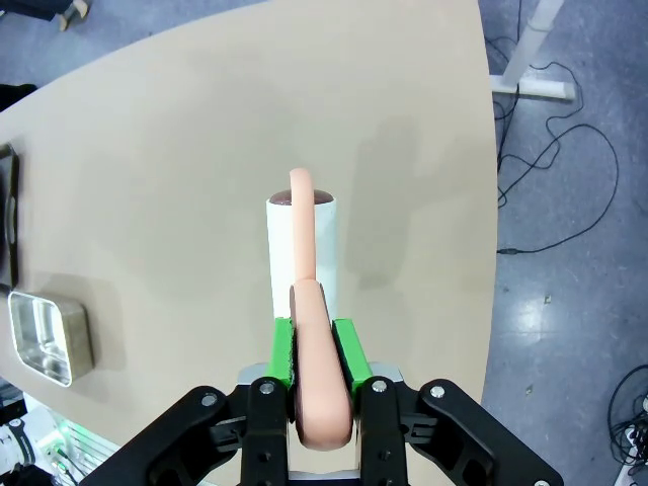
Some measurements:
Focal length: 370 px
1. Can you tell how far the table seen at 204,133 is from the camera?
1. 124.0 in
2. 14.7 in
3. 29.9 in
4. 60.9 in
2. 14.7 in
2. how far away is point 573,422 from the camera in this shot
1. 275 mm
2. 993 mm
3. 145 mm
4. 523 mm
2. 993 mm
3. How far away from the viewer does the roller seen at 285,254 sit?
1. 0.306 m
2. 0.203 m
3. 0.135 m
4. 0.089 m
2. 0.203 m
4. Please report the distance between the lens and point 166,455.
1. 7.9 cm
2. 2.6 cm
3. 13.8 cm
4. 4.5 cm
1. 7.9 cm
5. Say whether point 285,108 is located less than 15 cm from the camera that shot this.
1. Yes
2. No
2. No
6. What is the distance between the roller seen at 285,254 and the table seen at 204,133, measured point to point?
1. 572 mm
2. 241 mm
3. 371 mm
2. 241 mm
